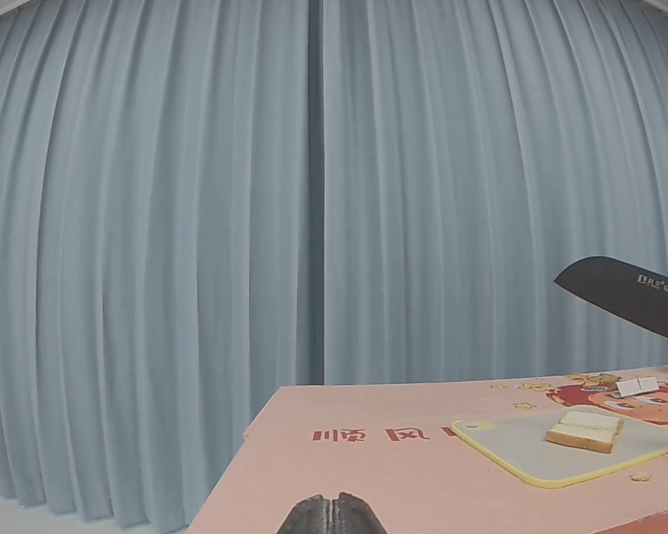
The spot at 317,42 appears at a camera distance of 1.40 m.
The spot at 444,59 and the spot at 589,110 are 0.73 m apart.
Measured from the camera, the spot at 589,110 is 1.41 m away.
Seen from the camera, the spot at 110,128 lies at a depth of 1.28 m.
